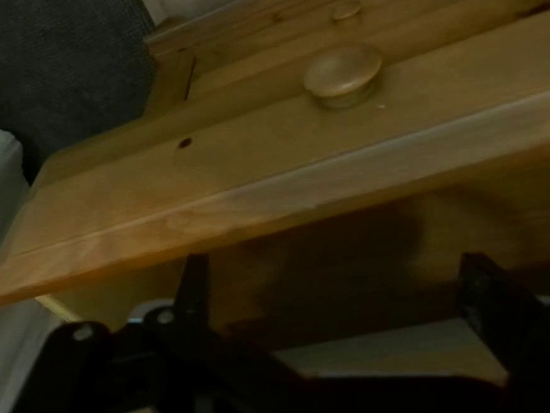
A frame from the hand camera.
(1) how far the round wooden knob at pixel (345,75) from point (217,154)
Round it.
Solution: 9 centimetres
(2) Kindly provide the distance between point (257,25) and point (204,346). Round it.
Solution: 75 centimetres
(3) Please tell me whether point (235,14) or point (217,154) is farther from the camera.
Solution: Point (235,14)
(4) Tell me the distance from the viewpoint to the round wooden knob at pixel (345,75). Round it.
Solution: 25 centimetres
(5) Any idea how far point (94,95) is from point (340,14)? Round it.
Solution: 58 centimetres
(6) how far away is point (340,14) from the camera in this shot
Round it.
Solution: 68 centimetres
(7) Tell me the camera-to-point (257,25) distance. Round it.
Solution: 78 centimetres
